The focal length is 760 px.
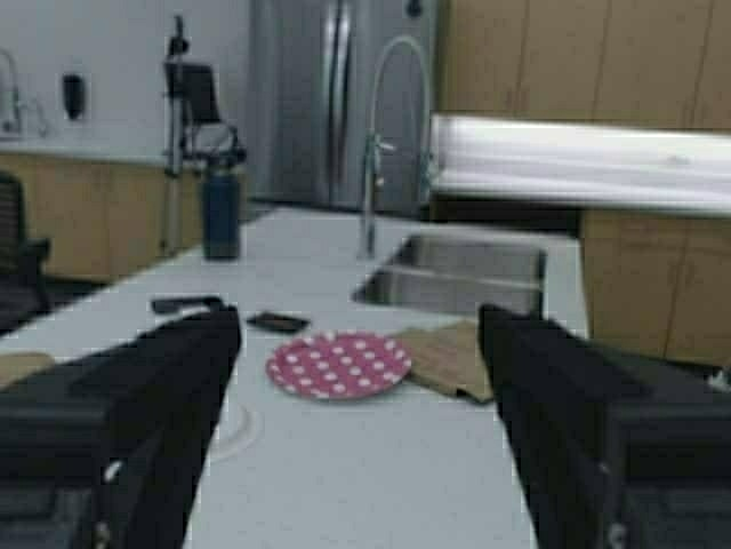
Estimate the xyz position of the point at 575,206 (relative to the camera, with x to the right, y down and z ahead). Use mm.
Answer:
(958, -416, 3500)

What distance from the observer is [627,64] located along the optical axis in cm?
342.6

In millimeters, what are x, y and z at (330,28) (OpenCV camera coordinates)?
(-163, -1165, 3279)

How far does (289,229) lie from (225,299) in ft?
2.290

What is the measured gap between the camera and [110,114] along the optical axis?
14.251ft

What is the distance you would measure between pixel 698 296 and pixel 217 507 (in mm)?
3170

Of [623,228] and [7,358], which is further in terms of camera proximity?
[623,228]

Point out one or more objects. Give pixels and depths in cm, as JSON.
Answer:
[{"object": "pink dotted plate", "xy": [337, 366], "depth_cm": 110.2}]

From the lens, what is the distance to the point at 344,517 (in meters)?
0.749

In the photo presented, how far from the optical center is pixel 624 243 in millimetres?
3489

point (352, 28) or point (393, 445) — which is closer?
point (393, 445)

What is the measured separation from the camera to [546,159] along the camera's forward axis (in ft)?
12.203

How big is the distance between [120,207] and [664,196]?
2.754m

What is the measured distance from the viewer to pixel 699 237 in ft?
11.085

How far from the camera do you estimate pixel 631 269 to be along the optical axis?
11.519 feet

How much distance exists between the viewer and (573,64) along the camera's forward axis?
3.500 m

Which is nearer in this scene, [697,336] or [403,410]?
[403,410]

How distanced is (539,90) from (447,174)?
61.0 centimetres
